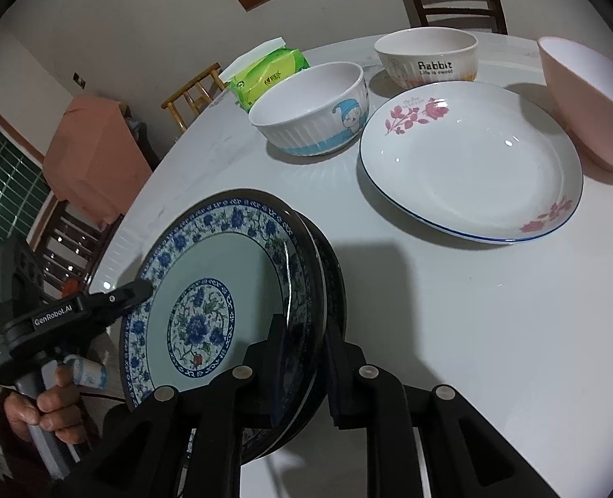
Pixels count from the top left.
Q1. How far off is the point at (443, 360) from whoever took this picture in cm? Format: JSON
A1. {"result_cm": 11.3}

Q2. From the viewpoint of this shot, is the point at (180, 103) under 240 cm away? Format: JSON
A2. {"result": true}

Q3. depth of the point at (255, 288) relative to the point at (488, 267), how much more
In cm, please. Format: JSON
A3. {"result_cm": 3.6}

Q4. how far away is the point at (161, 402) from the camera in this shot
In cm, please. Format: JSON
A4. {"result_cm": 5.9}

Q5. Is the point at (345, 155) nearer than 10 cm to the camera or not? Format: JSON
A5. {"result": false}

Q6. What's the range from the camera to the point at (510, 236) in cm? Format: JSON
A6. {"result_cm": 10.2}

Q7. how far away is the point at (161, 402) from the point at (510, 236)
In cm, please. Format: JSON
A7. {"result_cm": 16.5}

